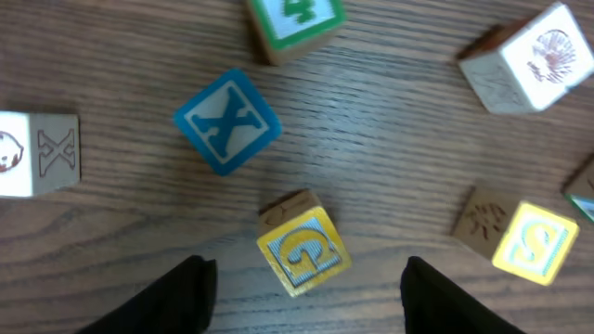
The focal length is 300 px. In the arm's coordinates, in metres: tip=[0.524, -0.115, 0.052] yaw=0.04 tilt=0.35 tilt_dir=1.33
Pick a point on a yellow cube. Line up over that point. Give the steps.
Yellow cube: at (300, 242)
Spot straight below the gripper: (289, 245)
Gap right in the image: about 0.005 m
Gap up in the image: about 0.001 m
Image right, in the arm's axes = (cos(yaw), sin(yaw)) = (cos(0.04), sin(0.04)) = (0.999, 0.040)
Image up, in the arm's axes = (-sin(yaw), cos(yaw)) = (-0.040, 0.999)
Move = gap right * image right + gap up * image up = 0.005 * (0.999, 0.040) + 0.001 * (-0.040, 0.999) = (0.005, 0.001) m
Target = tip + move = (0.524, -0.115) + (0.005, 0.001) = (0.529, -0.114) m
Length of the move = sqrt(0.005^2 + 0.001^2) = 0.005 m
Lined up already (within 0.02 m)? 0.005 < 0.02, so yes
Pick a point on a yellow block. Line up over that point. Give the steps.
Yellow block: at (541, 235)
Spot straight below the gripper: (289, 245)
Gap right in the image: about 0.109 m
Gap up in the image: about 0.002 m
Image right, in the arm's axes = (cos(yaw), sin(yaw)) = (cos(0.04), sin(0.04)) = (0.999, 0.040)
Image up, in the arm's axes = (-sin(yaw), cos(yaw)) = (-0.040, 0.999)
Move = gap right * image right + gap up * image up = 0.109 * (0.999, 0.040) + 0.002 * (-0.040, 0.999) = (0.109, 0.006) m
Target = tip + move = (0.524, -0.115) + (0.109, 0.006) = (0.633, -0.109) m
Length of the move = sqrt(0.109^2 + 0.006^2) = 0.109 m
Lined up already (within 0.02 m)? 0.109 >= 0.02, so no
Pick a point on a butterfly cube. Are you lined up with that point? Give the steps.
Butterfly cube: at (510, 230)
Spot straight below the gripper: (289, 245)
Gap right in the image: about 0.095 m
Gap up in the image: about 0.003 m
Image right, in the arm's axes = (cos(yaw), sin(yaw)) = (cos(0.04), sin(0.04)) = (0.999, 0.040)
Image up, in the arm's axes = (-sin(yaw), cos(yaw)) = (-0.040, 0.999)
Move = gap right * image right + gap up * image up = 0.095 * (0.999, 0.040) + 0.003 * (-0.040, 0.999) = (0.095, 0.007) m
Target = tip + move = (0.524, -0.115) + (0.095, 0.007) = (0.619, -0.108) m
Length of the move = sqrt(0.095^2 + 0.007^2) = 0.095 m
Lined up (within 0.02 m)? 0.095 >= 0.02, so no
